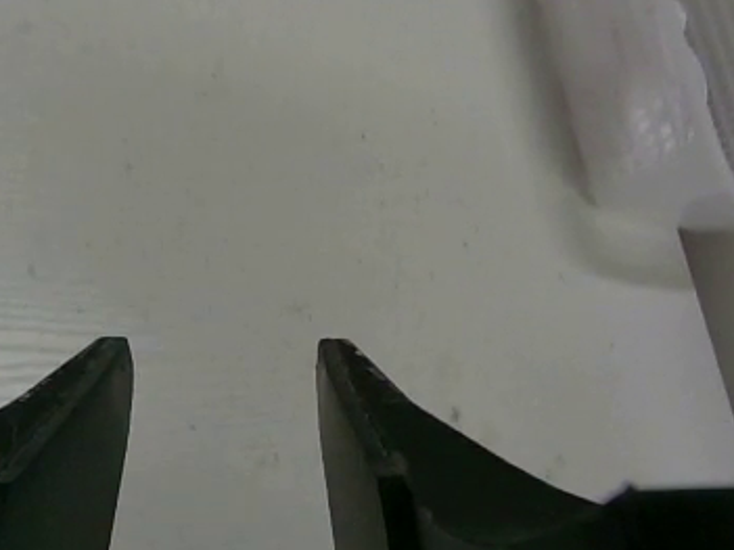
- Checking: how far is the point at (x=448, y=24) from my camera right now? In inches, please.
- I'd say 22.5 in.
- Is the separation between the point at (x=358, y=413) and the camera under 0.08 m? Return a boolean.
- false
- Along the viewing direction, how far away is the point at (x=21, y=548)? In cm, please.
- That's 8.5 cm.
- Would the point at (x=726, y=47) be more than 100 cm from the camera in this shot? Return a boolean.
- false
